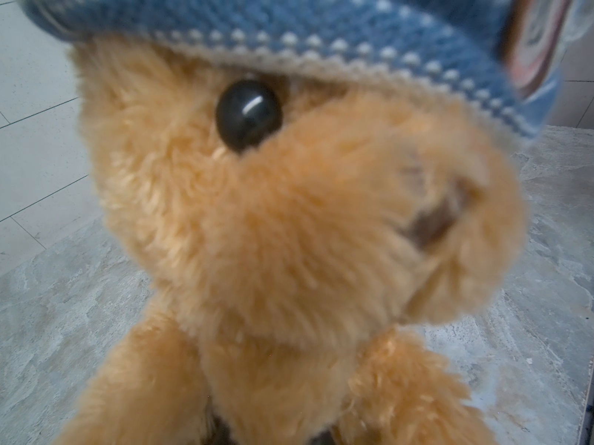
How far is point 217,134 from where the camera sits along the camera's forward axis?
0.163 ft

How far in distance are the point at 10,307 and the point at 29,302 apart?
0.036 metres

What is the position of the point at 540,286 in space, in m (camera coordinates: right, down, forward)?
(0.247, 0.062, 0.279)

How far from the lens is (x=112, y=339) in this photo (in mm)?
290

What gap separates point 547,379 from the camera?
0.724ft

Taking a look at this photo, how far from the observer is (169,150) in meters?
0.050

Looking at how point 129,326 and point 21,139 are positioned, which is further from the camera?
point 21,139

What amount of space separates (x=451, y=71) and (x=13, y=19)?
64.0cm

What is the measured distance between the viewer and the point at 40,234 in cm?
45.8

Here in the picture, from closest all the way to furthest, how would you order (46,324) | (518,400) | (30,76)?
(518,400) → (46,324) → (30,76)

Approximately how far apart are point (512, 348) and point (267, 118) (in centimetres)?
30.3

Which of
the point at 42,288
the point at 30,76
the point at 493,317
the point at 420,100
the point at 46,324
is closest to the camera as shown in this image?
the point at 420,100

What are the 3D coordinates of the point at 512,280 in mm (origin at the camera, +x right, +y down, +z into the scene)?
(227, 58, 287)

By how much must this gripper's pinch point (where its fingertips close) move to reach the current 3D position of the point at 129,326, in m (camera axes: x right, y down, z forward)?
(-0.211, 0.071, 0.209)

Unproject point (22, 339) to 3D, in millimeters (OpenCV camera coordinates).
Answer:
(-388, 154, 304)

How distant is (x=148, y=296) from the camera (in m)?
0.331

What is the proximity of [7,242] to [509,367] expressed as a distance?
0.773m

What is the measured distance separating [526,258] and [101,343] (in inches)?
20.33

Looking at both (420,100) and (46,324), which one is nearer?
(420,100)

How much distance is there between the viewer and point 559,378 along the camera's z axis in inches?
8.68

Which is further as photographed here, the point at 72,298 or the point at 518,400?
the point at 72,298

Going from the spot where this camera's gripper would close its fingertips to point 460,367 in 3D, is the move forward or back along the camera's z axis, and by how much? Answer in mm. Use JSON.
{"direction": "forward", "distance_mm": 141}

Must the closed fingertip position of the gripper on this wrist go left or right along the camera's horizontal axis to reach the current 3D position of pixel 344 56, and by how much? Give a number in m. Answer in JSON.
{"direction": "right", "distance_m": 0.018}

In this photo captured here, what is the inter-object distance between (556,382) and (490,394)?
51 millimetres

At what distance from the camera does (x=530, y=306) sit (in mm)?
265

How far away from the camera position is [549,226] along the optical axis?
333 mm

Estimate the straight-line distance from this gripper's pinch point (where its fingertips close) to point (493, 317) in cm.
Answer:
26.6
